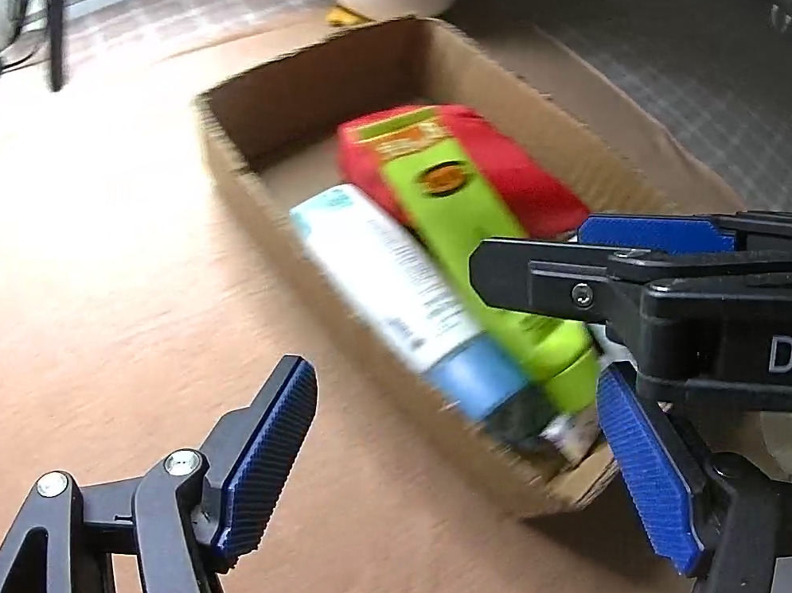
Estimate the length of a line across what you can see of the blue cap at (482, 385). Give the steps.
Real size ≈ 2.9 cm
Edge pixels: (456, 350), (498, 406)
Size in pixels = √((498 - 456)² + (406 - 350)²) = 70 px
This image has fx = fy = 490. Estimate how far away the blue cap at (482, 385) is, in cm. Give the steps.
Distance from the camera = focal length × real size / size in pixels = 490 × 2.9 / 70 = 20.3 cm
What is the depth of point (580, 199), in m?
0.29
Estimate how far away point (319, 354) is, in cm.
22.7
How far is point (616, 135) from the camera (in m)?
0.39
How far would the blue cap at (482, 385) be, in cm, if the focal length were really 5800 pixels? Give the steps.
Distance from the camera = focal length × real size / size in pixels = 5800 × 2.9 / 70 = 240.3 cm
